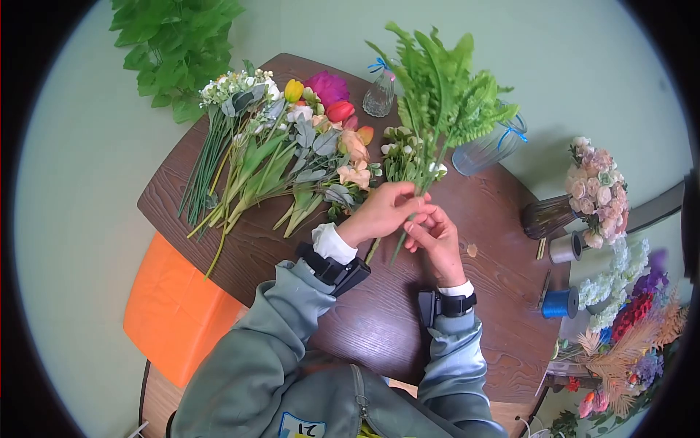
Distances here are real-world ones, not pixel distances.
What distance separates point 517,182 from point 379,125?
0.438 metres

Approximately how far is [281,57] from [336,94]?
337 millimetres

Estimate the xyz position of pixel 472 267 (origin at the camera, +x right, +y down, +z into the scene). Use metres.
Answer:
(0.242, 0.089, 0.423)

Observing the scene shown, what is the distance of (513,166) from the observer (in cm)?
51.6

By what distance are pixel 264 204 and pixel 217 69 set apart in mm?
417

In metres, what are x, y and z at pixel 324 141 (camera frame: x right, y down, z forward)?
(-0.055, -0.139, 0.352)

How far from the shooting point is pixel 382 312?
36.5cm

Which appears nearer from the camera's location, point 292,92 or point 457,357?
point 457,357

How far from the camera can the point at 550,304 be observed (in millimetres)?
413

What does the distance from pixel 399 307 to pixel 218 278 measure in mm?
324

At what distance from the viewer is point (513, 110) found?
0.807 feet

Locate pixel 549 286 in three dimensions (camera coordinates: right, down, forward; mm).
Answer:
(553, 175, 446)

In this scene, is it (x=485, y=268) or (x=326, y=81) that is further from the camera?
(x=485, y=268)

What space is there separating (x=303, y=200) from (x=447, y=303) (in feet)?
0.973

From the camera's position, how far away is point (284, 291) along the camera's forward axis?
0.264 metres

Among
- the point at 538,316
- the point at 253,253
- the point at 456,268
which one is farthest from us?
the point at 538,316

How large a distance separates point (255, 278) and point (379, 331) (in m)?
0.229

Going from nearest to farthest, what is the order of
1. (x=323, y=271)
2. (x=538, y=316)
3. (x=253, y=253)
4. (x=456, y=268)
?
(x=323, y=271)
(x=456, y=268)
(x=253, y=253)
(x=538, y=316)

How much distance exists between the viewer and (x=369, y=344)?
34.5 centimetres

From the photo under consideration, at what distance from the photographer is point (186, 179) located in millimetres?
353

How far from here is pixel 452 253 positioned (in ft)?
1.039

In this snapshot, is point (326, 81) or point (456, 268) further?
point (326, 81)

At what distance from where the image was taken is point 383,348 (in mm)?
348
